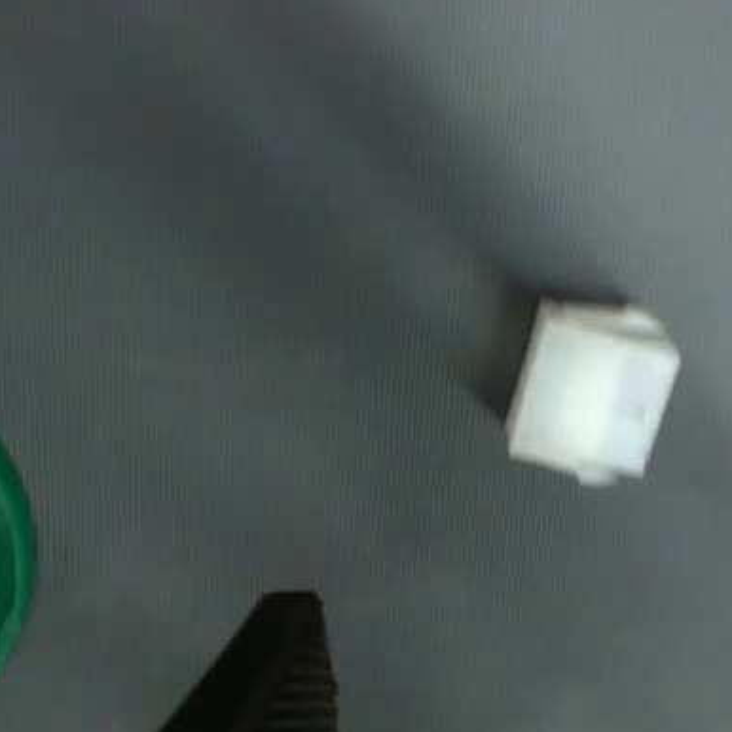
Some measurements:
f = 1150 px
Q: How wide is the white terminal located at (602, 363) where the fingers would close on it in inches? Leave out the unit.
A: 1.0
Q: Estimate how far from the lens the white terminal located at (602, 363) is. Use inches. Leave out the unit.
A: 7.4
